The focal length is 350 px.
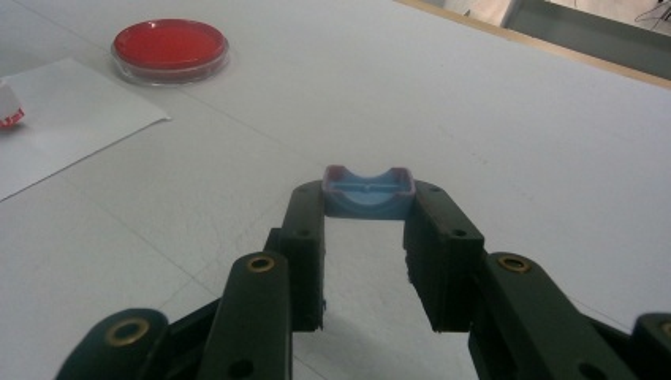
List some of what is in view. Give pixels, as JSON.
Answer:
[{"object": "blue cap", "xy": [367, 190]}]

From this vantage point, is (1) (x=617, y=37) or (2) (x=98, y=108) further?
(1) (x=617, y=37)

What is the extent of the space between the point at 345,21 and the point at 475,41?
5.33 inches

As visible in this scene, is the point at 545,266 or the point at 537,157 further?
the point at 537,157

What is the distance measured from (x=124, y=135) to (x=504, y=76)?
0.30 metres

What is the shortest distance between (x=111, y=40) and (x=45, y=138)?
12.3 cm

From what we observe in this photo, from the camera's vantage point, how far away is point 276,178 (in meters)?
0.19

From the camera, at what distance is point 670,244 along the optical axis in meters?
0.19

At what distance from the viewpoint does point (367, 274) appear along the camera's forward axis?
0.15 metres

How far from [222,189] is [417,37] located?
0.26 m

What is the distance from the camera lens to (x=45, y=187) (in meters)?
0.17

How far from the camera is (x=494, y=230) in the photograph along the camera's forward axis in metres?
0.18

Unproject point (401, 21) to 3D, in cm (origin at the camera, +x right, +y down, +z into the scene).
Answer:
(7.1, -18.0, 36.8)

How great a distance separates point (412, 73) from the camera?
11.41 inches

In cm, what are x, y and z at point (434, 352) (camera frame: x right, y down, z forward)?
(3.9, 6.4, 13.4)

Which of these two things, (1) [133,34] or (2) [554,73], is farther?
(2) [554,73]

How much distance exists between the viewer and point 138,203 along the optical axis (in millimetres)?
166

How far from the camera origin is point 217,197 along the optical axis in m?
0.17
